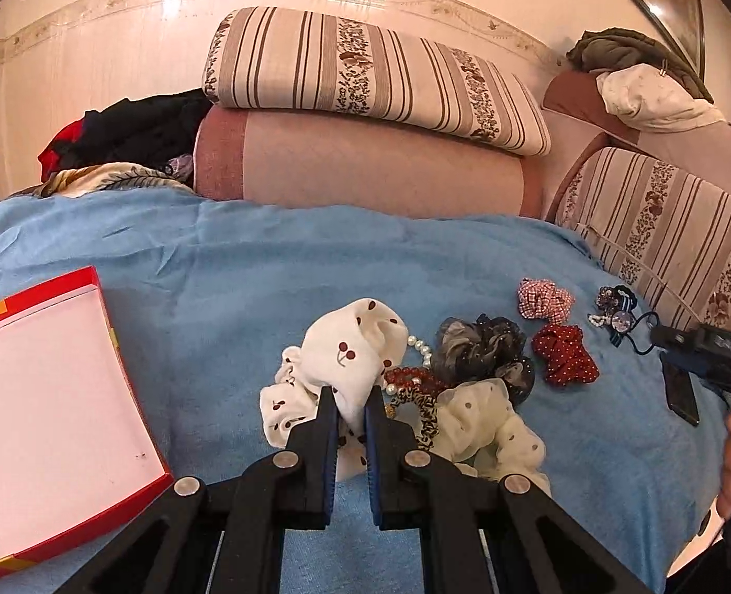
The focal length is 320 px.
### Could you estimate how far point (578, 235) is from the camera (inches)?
26.0 in

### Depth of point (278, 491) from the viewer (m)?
0.066 m

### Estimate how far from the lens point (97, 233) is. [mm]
346 mm

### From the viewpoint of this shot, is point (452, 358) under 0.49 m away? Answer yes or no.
Yes

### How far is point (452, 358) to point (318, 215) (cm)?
35.3 cm

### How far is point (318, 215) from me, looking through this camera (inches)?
20.5 in

